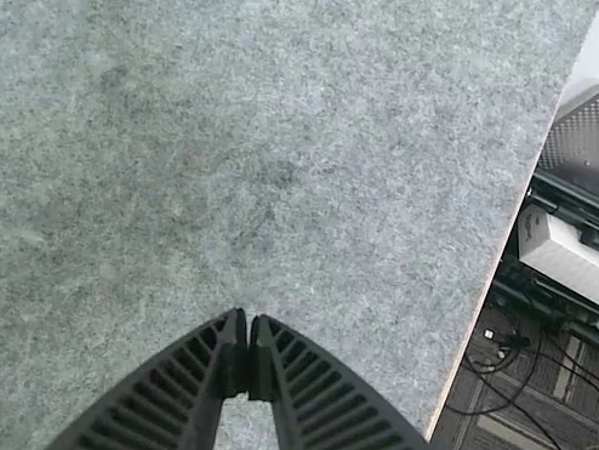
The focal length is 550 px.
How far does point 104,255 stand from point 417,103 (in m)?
0.150

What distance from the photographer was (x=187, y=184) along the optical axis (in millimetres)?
216

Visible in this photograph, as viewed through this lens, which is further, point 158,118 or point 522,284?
point 522,284

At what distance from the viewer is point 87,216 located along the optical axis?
0.671 ft

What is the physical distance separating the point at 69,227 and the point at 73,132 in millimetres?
37

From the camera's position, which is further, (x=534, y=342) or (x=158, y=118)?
(x=534, y=342)

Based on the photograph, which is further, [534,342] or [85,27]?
[534,342]

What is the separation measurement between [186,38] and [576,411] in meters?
1.141

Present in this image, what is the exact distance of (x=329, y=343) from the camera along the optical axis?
8.59 inches

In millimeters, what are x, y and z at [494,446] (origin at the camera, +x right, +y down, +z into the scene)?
(362, 415, 1047)

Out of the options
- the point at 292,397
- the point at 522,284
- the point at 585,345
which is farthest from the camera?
the point at 585,345

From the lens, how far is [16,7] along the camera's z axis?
0.213 m

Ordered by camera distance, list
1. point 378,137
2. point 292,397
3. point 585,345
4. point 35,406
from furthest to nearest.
point 585,345, point 378,137, point 35,406, point 292,397

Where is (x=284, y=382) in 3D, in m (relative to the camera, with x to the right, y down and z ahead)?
(-0.003, 0.031, 0.108)

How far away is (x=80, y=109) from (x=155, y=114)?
0.029 metres

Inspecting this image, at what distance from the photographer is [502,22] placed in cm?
27.2

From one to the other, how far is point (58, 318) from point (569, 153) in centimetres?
81.7

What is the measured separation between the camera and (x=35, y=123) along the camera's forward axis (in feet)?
0.678

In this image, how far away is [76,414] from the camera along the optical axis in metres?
0.190

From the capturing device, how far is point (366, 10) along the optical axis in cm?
25.4

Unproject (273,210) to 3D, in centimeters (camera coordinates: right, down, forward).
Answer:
(-1.1, -0.6, 22.3)

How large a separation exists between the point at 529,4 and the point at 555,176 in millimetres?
672

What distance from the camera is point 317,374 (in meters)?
0.111
